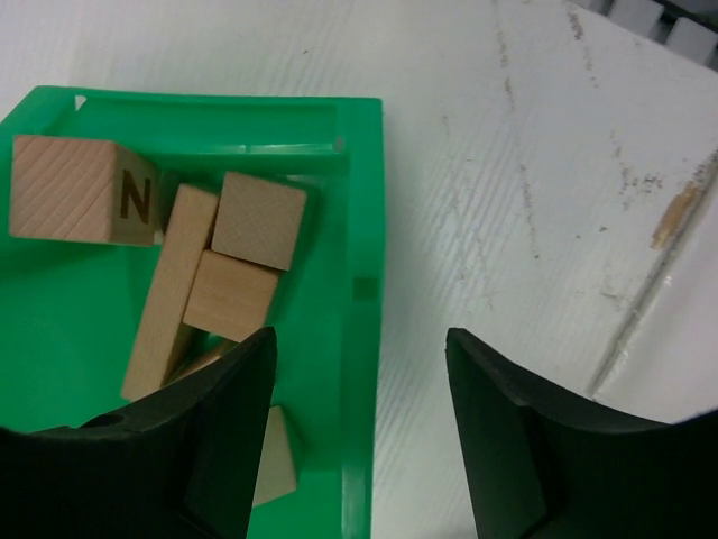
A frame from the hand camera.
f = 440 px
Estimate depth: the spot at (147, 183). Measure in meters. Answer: 0.150 meters or so.
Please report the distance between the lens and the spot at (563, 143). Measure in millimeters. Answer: 181 millimeters.
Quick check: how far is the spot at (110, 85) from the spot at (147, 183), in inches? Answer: I'd say 2.3 inches.
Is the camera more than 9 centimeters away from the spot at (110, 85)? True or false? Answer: true
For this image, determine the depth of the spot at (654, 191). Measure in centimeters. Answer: Its depth is about 18.5 centimeters.
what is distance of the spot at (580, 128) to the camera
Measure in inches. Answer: Somewhere near 7.1 inches.
